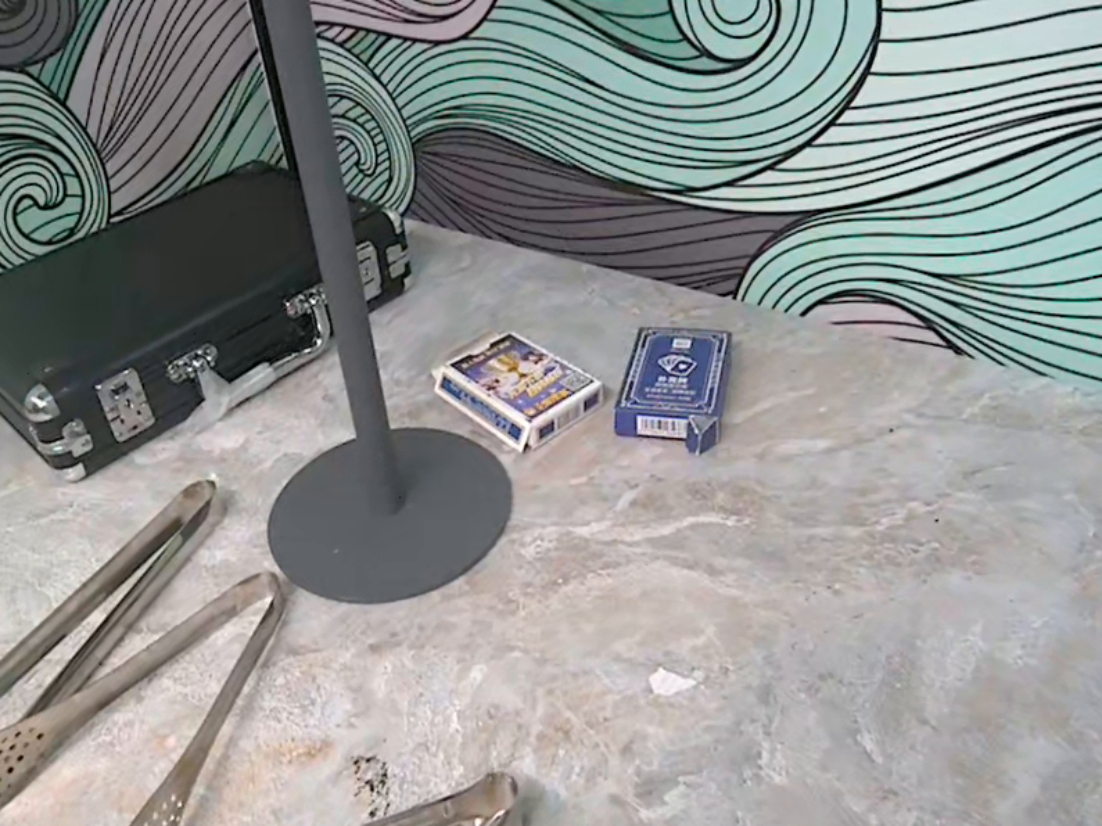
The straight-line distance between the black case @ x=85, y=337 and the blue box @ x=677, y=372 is 39.2 centimetres.
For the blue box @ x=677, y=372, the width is 6.3 centimetres.
